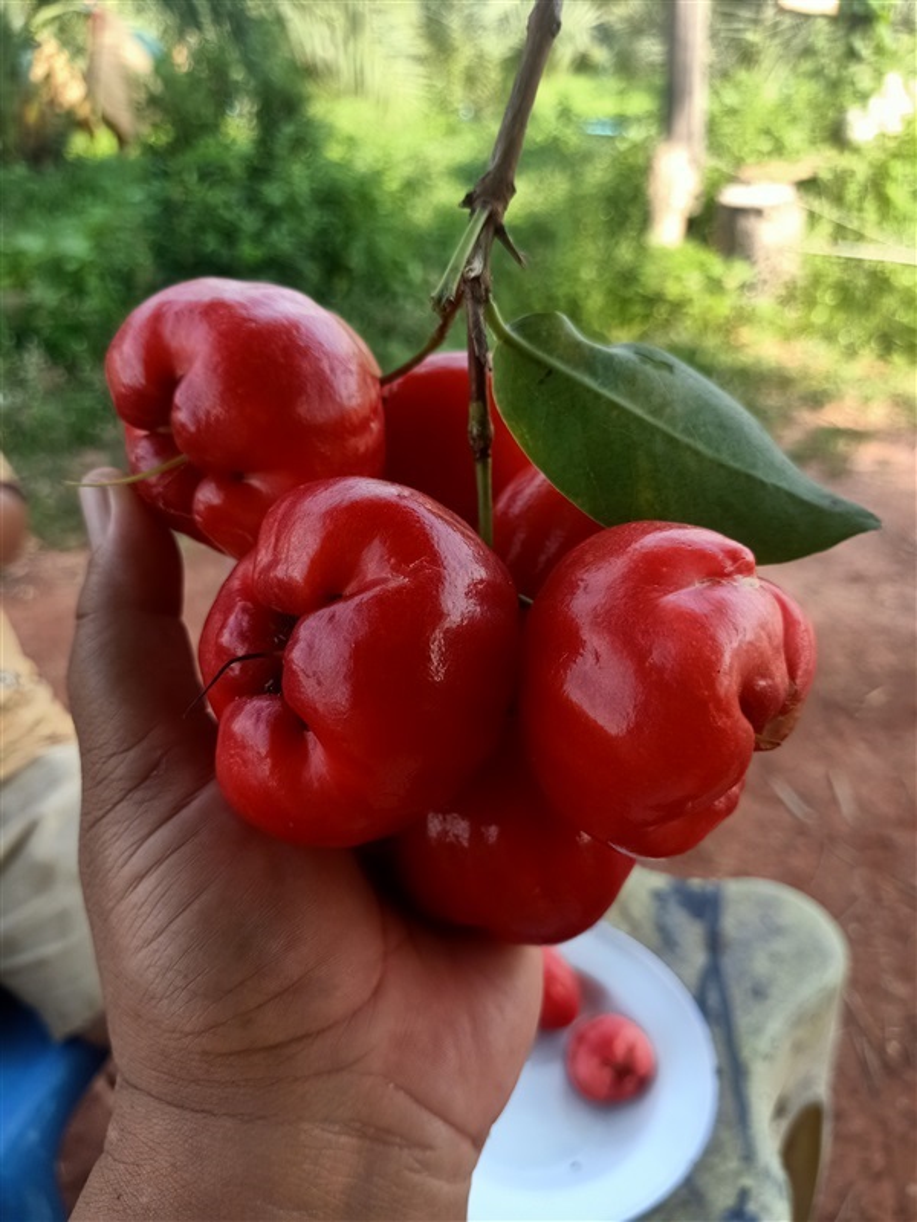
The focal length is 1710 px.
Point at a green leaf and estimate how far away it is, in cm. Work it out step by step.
Pixel: (656, 443)
Opposite edges: (494, 358), (845, 538)
Apparent size = √((845 − 494)² + (538 − 358)²) = 394 px
Real size ≈ 7.4 cm
Distance from the camera = focal length × real size ÷ apparent size = 1710 × 7.4 ÷ 394 = 32.1 cm
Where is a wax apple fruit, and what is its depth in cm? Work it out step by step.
Pixel: (356, 662)
Opposite edges: (304, 842), (408, 491)
Apparent size = √((408 − 304)² + (842 − 491)²) = 366 px
Real size ≈ 6.3 cm
Distance from the camera = focal length × real size ÷ apparent size = 1710 × 6.3 ÷ 366 = 29.4 cm
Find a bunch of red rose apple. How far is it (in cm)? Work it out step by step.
Pixel: (442, 622)
Opposite edges: (118, 341), (693, 842)
Apparent size = √((693 − 118)² + (842 − 341)²) = 763 px
Real size ≈ 13.3 cm
Distance from the camera = focal length × real size ÷ apparent size = 1710 × 13.3 ÷ 763 = 29.8 cm
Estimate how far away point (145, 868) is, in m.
0.35
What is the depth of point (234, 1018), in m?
0.34
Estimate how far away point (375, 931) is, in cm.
36.8
